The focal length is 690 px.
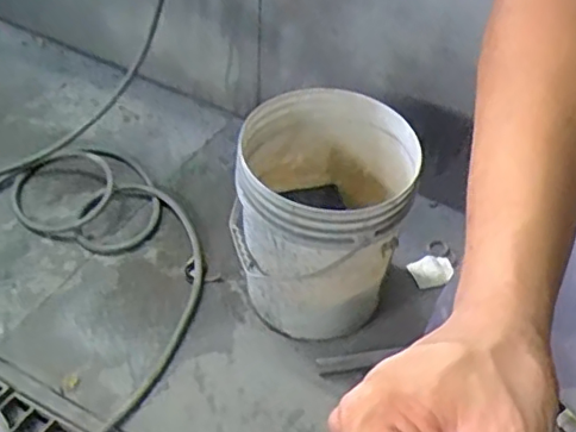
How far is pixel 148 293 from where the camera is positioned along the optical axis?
1.289 metres

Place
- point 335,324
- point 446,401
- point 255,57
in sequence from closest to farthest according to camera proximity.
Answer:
point 446,401 < point 335,324 < point 255,57

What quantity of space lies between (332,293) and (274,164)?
260mm

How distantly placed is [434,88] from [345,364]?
56.4 cm

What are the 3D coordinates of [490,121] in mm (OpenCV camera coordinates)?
(105, -49, 353)

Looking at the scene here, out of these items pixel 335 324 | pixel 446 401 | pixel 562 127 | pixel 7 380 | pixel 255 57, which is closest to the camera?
pixel 446 401

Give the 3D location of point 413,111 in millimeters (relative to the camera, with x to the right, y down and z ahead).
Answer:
(250, -209, 1370)

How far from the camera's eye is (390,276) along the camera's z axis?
139.1cm

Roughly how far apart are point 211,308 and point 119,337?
0.550ft

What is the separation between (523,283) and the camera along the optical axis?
0.963ft

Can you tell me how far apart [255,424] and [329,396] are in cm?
13.6

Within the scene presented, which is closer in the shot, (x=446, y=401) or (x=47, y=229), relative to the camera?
(x=446, y=401)

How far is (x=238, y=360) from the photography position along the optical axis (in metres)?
1.231

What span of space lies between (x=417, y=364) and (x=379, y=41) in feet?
3.946

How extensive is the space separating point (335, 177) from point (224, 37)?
0.476m

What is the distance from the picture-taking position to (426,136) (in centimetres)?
135.9

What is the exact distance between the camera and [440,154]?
4.547ft

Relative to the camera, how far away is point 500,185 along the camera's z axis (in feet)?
1.069

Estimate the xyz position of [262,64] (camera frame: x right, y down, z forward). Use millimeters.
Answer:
(-60, -359, 1650)

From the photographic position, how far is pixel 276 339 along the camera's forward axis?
1267mm

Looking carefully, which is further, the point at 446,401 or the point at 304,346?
the point at 304,346

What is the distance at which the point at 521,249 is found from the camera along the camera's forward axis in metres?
0.299
